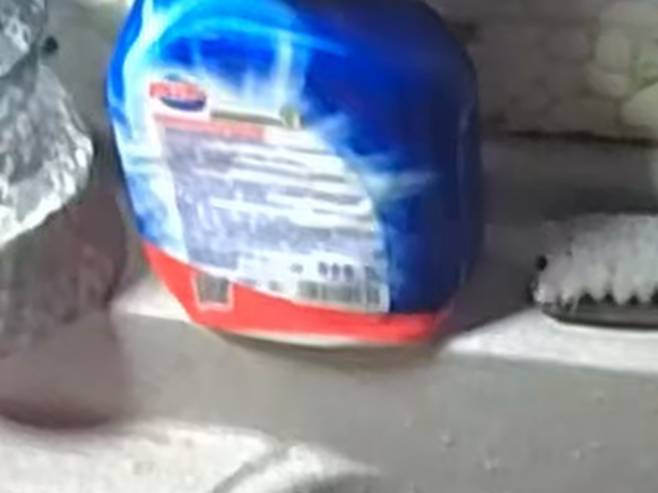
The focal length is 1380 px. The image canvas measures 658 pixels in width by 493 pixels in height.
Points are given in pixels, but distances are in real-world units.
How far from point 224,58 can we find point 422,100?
0.226 feet

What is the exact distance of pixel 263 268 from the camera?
1.664 feet

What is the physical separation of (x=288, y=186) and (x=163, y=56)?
6.3 cm

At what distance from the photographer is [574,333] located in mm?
517

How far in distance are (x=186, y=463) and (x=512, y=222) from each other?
0.172 m

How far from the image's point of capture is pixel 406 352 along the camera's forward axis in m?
0.524

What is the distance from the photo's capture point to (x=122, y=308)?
0.553 metres

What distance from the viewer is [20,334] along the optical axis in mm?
527

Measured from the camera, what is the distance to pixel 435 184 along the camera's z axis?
0.474m

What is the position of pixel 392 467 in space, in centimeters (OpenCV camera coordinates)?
(2.7, 9.3, 58.1)

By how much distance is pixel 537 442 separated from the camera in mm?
546

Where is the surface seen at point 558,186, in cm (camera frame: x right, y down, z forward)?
(8.9, -2.3, 53.2)

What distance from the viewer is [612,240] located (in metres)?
0.513

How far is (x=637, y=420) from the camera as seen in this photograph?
52.5cm

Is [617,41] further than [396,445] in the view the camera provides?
No

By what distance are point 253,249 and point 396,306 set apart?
56 millimetres

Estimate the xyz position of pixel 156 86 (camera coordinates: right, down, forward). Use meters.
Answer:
(-0.057, -0.053, 0.462)

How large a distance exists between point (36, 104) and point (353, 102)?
0.123m

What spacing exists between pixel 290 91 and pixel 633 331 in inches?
6.53

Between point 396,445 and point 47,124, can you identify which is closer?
point 47,124
